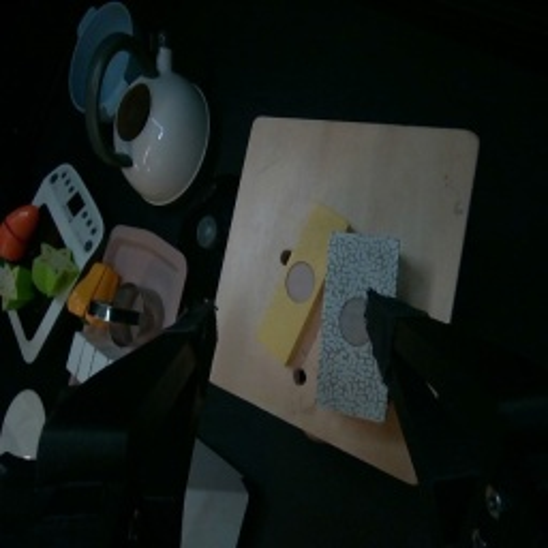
Depth of the grey speckled block near [356, 326] from the viewer? -> 6.6 inches
distance camera the spot at pixel [506, 296] -> 10.0 inches
Which would the camera see as farther away: the drawer near [418, 193] or the white kettle near [159, 129]? -> the white kettle
How far off is the grey speckled block near [356, 326] from the white kettle near [159, 129]? -> 11.4 inches
